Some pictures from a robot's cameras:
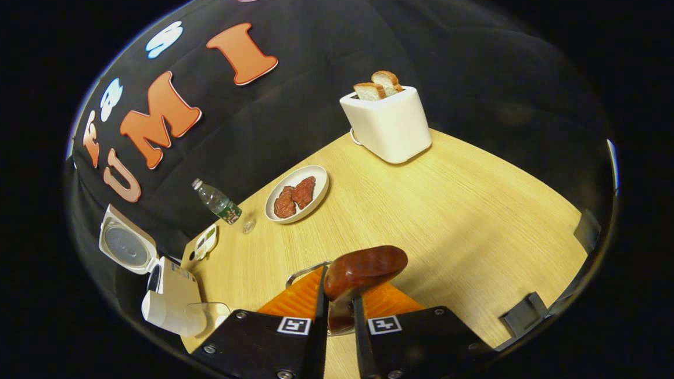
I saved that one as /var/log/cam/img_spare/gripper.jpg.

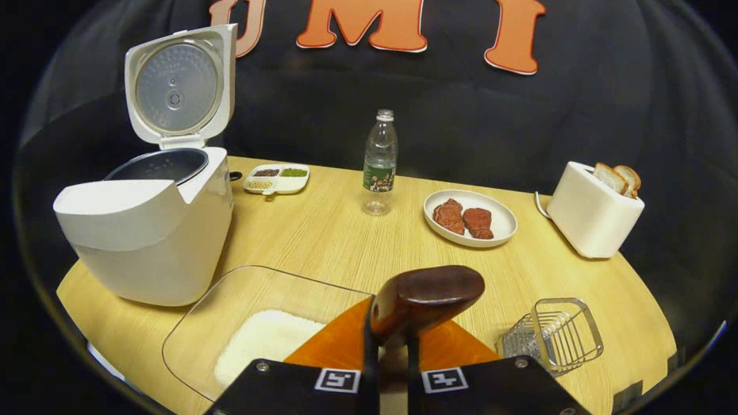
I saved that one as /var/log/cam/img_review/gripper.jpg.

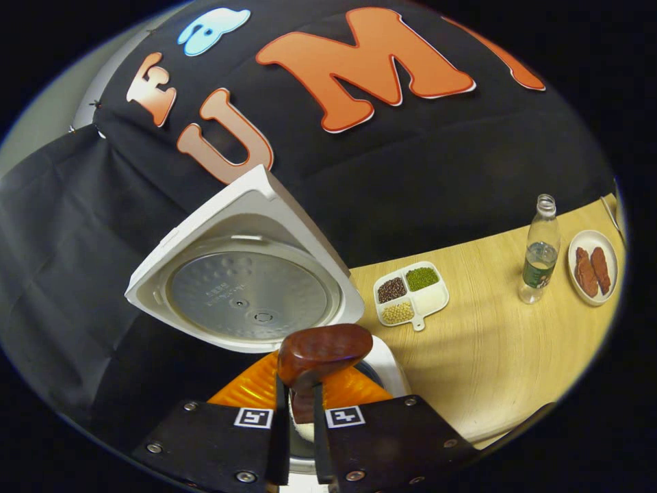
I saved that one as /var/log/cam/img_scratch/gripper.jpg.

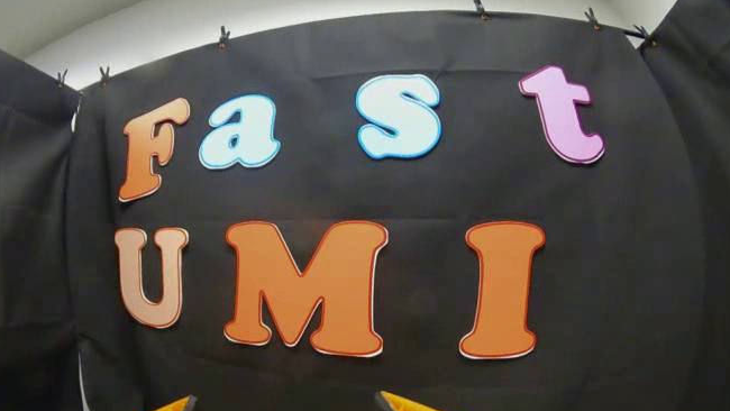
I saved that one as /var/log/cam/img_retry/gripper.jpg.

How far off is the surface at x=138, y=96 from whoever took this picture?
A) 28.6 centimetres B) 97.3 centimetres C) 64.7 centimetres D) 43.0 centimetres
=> B) 97.3 centimetres
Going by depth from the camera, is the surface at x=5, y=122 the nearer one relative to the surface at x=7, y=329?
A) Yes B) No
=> B) No
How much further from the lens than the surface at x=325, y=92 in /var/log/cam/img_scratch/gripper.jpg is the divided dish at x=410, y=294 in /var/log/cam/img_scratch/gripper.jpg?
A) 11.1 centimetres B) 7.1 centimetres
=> A) 11.1 centimetres
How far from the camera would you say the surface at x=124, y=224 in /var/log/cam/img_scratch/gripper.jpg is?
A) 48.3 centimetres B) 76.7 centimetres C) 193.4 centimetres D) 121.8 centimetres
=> A) 48.3 centimetres
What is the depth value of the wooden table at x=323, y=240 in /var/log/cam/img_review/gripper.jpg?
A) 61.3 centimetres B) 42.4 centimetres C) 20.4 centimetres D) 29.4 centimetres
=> B) 42.4 centimetres
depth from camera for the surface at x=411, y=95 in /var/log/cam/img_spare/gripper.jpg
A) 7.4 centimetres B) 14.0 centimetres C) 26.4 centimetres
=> C) 26.4 centimetres
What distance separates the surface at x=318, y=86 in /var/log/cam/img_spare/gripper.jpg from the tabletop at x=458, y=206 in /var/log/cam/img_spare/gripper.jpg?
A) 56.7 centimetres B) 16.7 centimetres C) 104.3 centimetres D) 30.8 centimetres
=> A) 56.7 centimetres
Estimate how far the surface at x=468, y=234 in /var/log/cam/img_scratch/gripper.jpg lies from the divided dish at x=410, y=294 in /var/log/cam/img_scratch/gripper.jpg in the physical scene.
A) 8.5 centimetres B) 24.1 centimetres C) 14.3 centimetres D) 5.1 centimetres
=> B) 24.1 centimetres
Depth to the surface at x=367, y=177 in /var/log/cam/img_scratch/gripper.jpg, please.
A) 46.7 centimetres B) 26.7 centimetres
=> A) 46.7 centimetres
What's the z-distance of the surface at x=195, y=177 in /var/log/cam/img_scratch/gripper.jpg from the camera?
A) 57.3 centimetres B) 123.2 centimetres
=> A) 57.3 centimetres
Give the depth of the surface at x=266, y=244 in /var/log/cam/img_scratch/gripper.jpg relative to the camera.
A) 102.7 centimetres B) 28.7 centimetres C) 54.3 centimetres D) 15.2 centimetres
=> D) 15.2 centimetres
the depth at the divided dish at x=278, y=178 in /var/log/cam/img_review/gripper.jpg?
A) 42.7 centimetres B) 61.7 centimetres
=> B) 61.7 centimetres
